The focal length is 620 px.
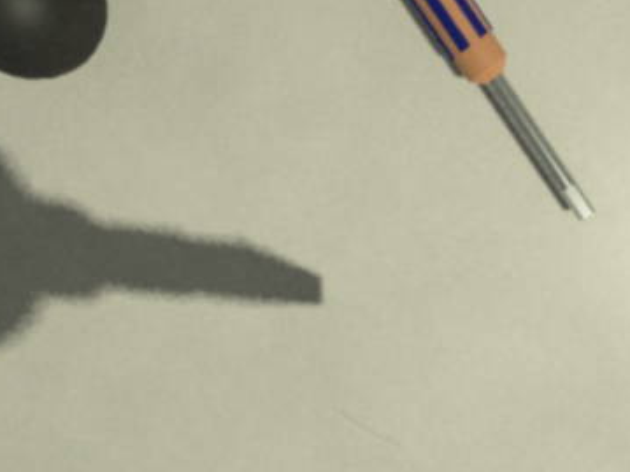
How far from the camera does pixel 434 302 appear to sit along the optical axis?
18.7cm

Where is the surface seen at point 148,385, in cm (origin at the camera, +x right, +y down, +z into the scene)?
(-5.7, 5.1, 21.4)

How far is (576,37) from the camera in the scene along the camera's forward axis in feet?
0.53

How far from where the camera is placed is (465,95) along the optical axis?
0.562 feet

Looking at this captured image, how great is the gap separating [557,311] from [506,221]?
0.102 ft

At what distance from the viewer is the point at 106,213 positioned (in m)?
0.20

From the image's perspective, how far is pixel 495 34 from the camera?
166mm

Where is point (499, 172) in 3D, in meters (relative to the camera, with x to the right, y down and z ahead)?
(0.052, -0.018, 0.174)

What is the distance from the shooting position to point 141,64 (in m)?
0.19

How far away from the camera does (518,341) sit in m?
0.18

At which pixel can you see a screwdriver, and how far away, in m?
(451, 14), 0.156 m

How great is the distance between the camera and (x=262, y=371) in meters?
0.20
